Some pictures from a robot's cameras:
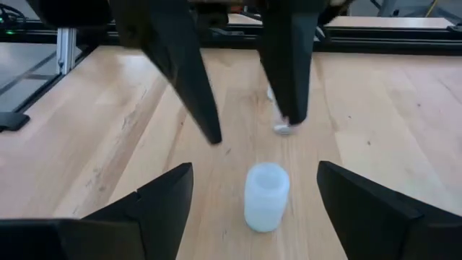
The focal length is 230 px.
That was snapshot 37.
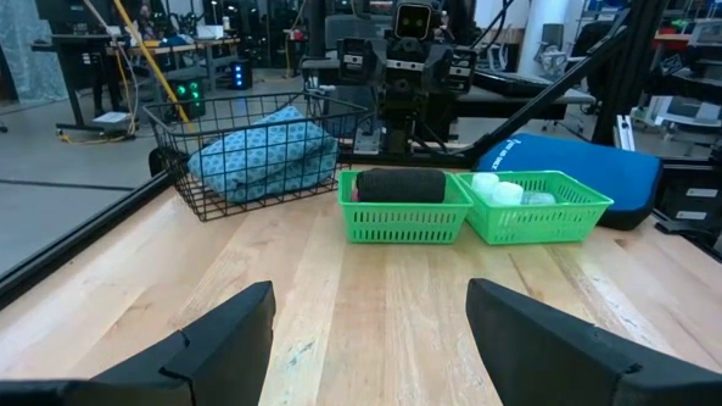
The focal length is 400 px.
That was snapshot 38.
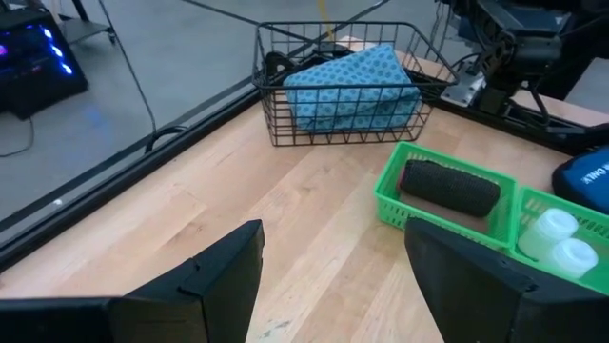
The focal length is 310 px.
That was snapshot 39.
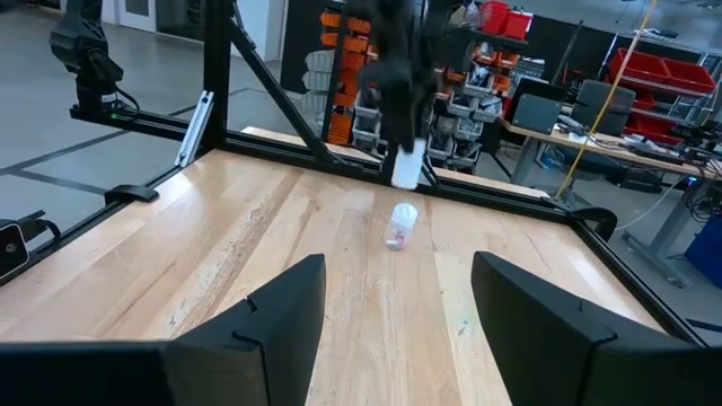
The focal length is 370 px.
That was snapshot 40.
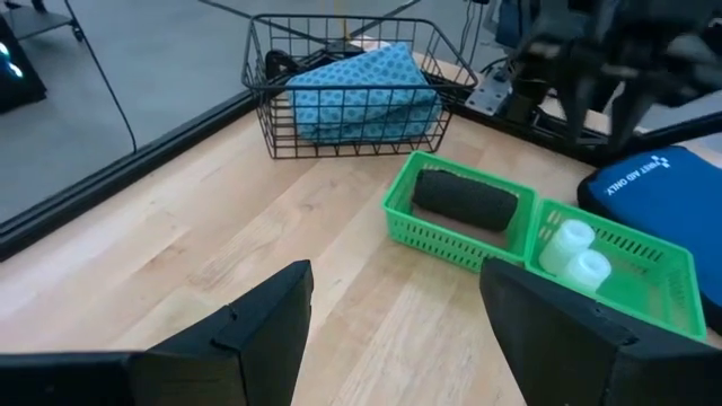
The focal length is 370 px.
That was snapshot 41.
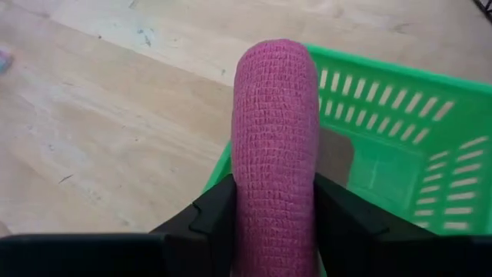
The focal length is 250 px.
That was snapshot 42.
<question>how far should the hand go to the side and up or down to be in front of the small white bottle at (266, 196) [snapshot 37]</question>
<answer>The move is 1 centimeter right and 5 centimeters down.</answer>
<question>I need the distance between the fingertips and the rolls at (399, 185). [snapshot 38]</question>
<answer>Looks like 38 centimeters.</answer>
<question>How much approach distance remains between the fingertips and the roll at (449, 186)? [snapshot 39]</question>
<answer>Approximately 24 centimeters.</answer>
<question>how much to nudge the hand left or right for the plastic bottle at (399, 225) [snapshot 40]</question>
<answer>4 centimeters right, roughly.</answer>
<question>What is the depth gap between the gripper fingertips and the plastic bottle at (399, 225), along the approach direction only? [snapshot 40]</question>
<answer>37 centimeters.</answer>
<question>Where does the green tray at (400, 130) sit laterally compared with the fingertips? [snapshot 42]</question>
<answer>8 centimeters right, approximately.</answer>
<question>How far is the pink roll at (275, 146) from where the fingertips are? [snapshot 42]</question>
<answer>My estimate: 3 centimeters.</answer>
